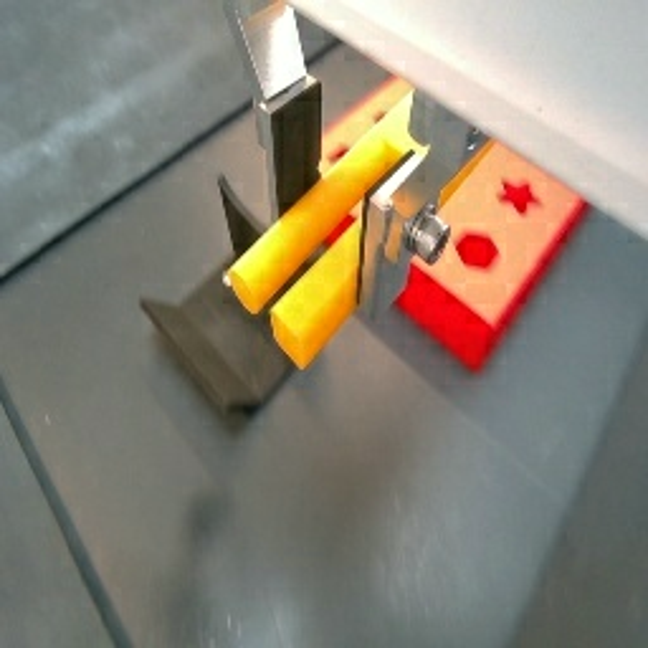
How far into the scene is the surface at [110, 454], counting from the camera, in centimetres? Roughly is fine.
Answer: 31 cm.
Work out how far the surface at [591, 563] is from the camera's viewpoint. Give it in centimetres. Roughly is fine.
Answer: 23 cm.
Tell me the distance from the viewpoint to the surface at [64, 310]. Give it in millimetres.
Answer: 391 mm.
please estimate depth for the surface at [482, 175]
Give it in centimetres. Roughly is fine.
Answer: 37 cm.
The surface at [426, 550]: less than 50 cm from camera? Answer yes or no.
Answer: Yes.
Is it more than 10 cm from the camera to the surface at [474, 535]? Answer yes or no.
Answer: Yes.
